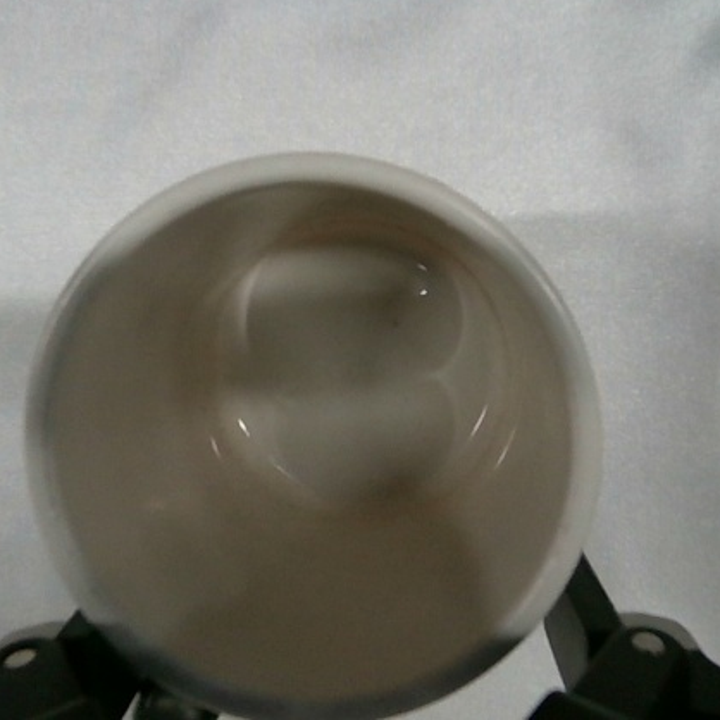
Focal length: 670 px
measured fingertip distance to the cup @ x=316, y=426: 0.04 metres
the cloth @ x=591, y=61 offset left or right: Right: 0.06 metres
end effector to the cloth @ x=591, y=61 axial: 0.03 metres
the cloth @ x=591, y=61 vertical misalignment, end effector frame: Up: 0.12 metres
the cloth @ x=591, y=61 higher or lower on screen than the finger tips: Higher
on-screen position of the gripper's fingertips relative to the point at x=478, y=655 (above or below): Above
